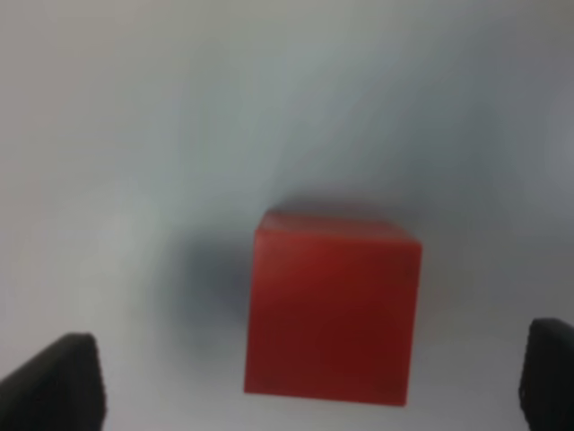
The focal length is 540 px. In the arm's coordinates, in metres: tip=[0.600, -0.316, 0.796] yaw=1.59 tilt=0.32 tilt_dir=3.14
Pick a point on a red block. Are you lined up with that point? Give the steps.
Red block: at (332, 306)
Spot straight below the gripper: (303, 339)
Gap right in the picture ≈ 0.007 m
Gap up in the picture ≈ 0.009 m
Picture right, in the arm's axes = (cos(yaw), sin(yaw)) = (cos(1.59), sin(1.59)) = (-0.019, 1.000)
Picture up, in the arm's axes = (-sin(yaw), cos(yaw)) = (-1.000, -0.019)
Move = gap right × picture right + gap up × picture up = 0.007 × (-0.019, 1.000) + 0.009 × (-1.000, -0.019) = (-0.009, 0.007) m
Target = tip + move = (0.600, -0.316) + (-0.009, 0.007) = (0.591, -0.309) m
Distance to move = √((-0.009)² + 0.007²) = 0.011 m
Lined up (within 0.02 m)? 0.011 < 0.02, so yes
